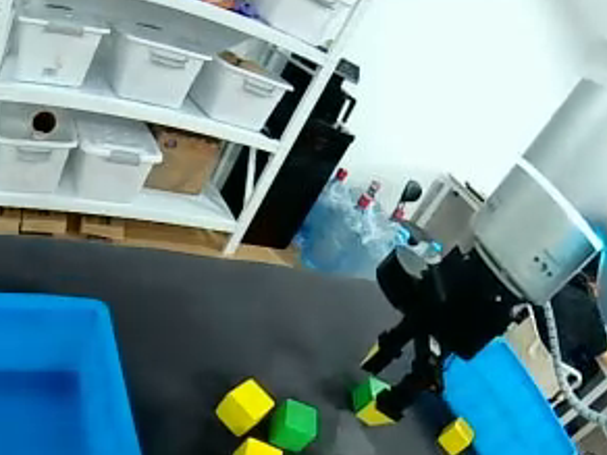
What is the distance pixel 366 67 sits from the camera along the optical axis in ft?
7.211

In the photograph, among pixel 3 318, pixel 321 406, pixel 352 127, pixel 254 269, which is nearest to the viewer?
pixel 3 318

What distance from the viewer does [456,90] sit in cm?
251.4

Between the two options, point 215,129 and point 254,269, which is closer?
point 254,269

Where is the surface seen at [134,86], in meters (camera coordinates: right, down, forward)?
(-0.521, -0.493, 1.327)

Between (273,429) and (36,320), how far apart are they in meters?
0.207

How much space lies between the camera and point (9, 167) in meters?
1.233

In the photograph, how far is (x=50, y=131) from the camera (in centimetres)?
121.8

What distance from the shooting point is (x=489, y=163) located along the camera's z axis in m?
2.997

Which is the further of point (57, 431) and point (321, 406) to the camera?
point (321, 406)

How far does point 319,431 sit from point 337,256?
1659 mm

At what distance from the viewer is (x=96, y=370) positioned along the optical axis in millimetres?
245

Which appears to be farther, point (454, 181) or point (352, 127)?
point (454, 181)

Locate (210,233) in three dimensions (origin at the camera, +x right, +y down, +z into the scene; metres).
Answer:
(-0.423, 0.025, 1.995)

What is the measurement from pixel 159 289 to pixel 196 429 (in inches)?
6.20

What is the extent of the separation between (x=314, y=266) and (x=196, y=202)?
65.2 cm

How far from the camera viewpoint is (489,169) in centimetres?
303.6

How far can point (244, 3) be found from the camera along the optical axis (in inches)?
57.93

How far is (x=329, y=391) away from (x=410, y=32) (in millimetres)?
2229

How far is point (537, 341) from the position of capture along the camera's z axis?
1.577 meters

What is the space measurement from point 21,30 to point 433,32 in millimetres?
1999

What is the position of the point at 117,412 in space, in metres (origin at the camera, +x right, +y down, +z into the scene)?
(-0.101, 0.100, 0.208)

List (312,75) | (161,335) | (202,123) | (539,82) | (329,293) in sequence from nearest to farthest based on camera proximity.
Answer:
(161,335)
(329,293)
(202,123)
(312,75)
(539,82)
